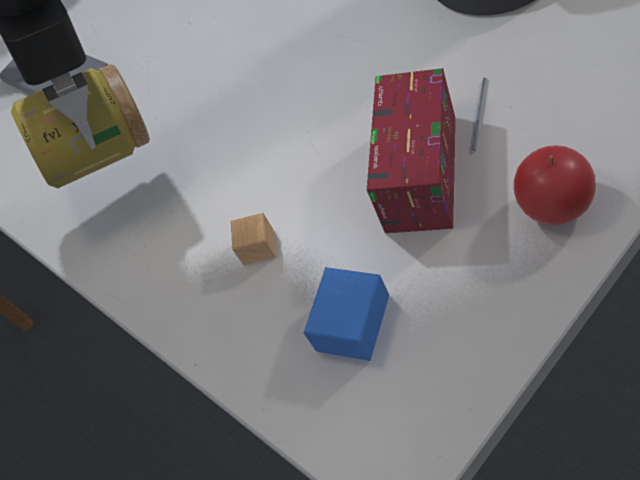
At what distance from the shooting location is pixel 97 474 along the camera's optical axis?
5.527ft

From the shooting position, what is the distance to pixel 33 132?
776 millimetres

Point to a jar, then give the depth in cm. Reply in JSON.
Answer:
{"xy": [66, 140], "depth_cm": 78.3}

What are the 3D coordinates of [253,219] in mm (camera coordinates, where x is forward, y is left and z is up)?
(826, 61, 19)

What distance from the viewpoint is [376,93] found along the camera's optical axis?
2.653 ft

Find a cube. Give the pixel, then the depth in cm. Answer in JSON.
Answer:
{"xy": [253, 239], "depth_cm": 81.4}

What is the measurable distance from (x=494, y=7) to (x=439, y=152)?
0.23m

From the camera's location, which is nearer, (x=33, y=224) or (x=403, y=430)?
(x=403, y=430)

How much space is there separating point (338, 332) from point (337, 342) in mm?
11

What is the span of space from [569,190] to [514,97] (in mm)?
161

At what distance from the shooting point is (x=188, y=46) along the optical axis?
1018 mm

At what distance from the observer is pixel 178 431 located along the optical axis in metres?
1.68

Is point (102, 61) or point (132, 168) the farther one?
point (102, 61)

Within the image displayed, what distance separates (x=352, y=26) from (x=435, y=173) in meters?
0.28

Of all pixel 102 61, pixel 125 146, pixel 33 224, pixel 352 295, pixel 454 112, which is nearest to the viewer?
pixel 352 295

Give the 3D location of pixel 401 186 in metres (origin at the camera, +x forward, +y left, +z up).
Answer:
(0.749, -0.067, 0.044)

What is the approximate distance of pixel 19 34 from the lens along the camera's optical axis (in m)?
0.69

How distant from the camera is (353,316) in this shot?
2.414 ft

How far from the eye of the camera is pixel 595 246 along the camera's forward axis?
75.2 centimetres
